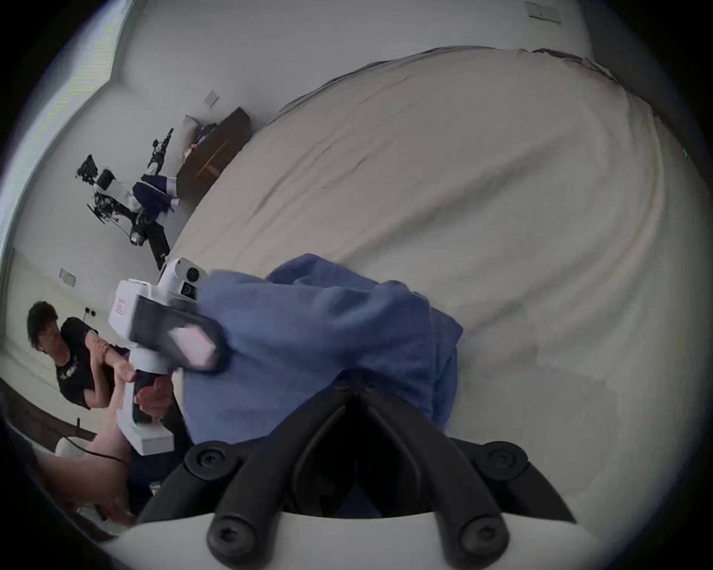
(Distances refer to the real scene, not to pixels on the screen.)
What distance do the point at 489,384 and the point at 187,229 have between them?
108.3 cm

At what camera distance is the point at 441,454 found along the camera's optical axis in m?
0.047

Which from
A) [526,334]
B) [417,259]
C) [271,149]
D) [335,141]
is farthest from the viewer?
[271,149]

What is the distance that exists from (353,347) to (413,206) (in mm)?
132

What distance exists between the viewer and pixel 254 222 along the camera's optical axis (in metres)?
0.317

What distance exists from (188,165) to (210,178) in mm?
208

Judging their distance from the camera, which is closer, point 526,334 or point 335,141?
point 526,334

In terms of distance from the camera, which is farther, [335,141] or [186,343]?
[335,141]

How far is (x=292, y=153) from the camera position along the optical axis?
1.322ft

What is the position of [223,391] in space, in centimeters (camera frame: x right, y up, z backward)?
(-9.0, -7.2, -11.3)

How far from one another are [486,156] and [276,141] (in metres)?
0.655

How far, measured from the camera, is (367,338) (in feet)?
0.331

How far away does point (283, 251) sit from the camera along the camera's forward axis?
0.234m

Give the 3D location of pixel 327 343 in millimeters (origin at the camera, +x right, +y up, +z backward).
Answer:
(-14, -29, -102)

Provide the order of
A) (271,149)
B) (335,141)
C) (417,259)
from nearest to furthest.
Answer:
(417,259), (335,141), (271,149)

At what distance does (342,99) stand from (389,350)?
728mm

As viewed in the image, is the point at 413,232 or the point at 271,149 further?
the point at 271,149

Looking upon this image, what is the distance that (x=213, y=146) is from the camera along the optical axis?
1.042 metres

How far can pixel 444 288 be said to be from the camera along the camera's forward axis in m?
0.132

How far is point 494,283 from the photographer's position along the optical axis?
116 mm

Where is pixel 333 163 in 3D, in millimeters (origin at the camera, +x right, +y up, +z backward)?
(-34, 184, -283)

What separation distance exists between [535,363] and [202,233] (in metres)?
0.718

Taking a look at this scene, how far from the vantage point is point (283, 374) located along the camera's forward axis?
0.109 metres
